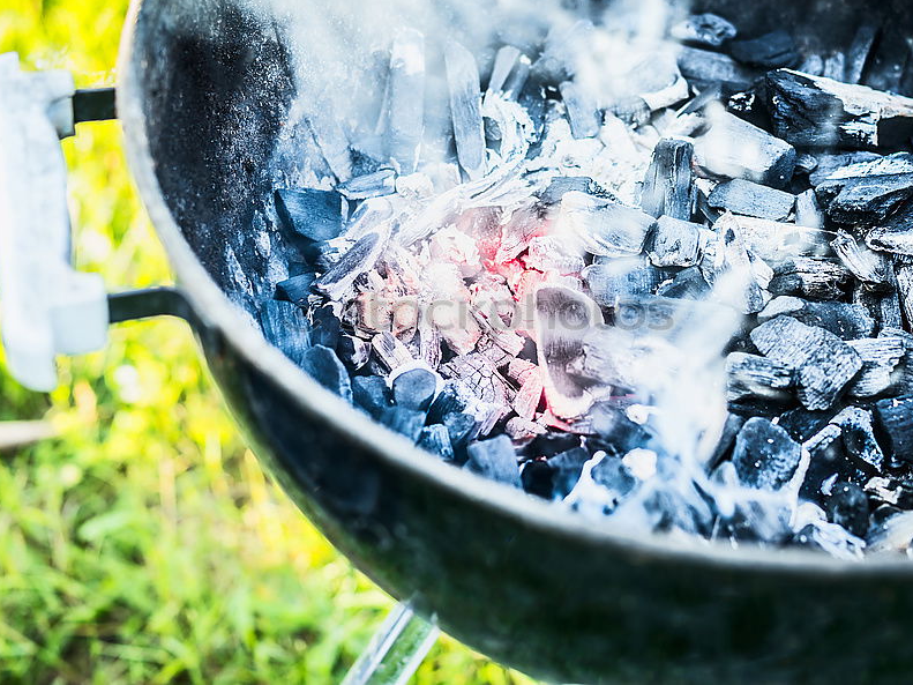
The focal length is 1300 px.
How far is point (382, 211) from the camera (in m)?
0.668
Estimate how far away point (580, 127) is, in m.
0.728
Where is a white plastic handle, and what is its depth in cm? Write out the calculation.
Location: (36, 223)
Edge pixels: (13, 52), (52, 387)
Size in pixels = sqrt((52 - 13)^2 + (387 - 52)^2) = 337 px
True size: about 12.2 cm
Distance = focal length * true size / size in pixels = 1300 * 12.2 / 337 = 47.1 cm
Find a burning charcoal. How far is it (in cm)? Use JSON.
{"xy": [840, 113], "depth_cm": 69.1}
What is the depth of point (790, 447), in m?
0.568
